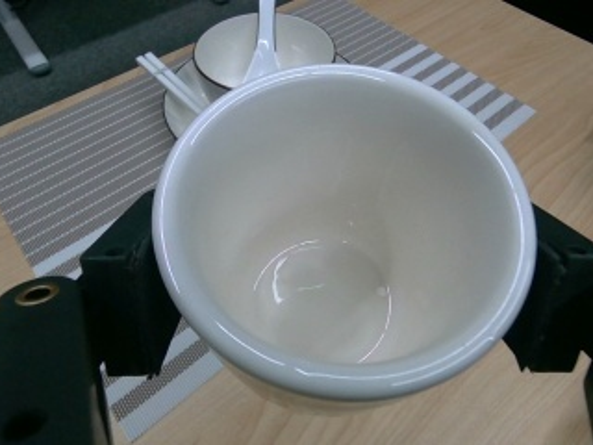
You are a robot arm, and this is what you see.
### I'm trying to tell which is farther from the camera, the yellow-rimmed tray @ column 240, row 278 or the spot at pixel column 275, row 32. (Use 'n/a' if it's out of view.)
n/a

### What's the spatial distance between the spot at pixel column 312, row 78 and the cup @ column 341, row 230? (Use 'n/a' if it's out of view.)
0.051 meters.

